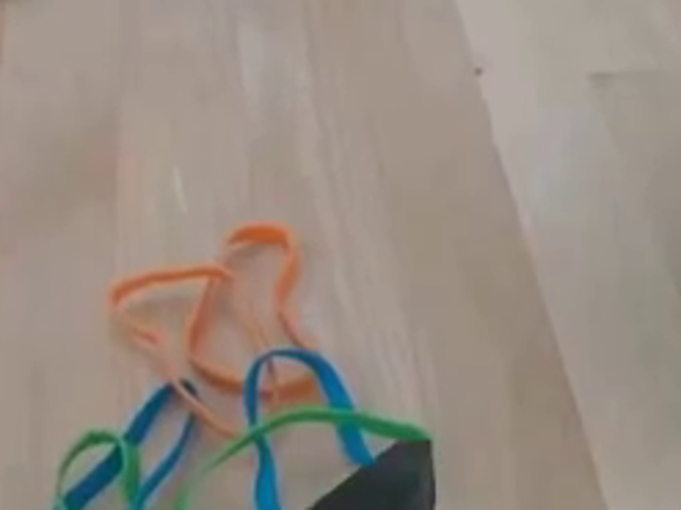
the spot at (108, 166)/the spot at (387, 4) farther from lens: the spot at (387, 4)
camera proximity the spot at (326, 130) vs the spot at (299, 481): the spot at (299, 481)
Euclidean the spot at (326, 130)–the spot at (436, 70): 5.6 cm
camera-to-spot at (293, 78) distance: 37.1 cm
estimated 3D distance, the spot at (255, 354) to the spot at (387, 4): 18.4 cm
